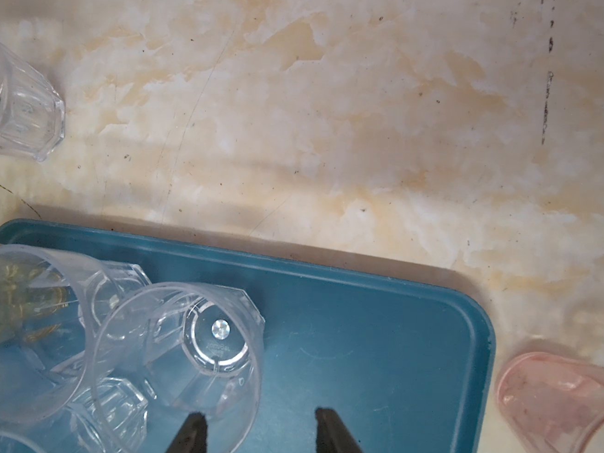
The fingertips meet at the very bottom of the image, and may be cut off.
Which way, up or down in its own camera frame, should the end effector shift to point directly at the frosted cup near x=597, y=450?
=> down
Does the TCP fall short of the teal-blue tray near x=379, y=349 after 6 cm along its heading?
=> yep
Does the TCP fall short of the frosted cup near x=597, y=450 after 17 cm along its heading?
=> nope
Operator question: is the frosted cup near x=597, y=450 on the right of the gripper?
=> yep
Would the gripper have to move left or right to meet the teal-blue tray near x=379, y=349?
=> right
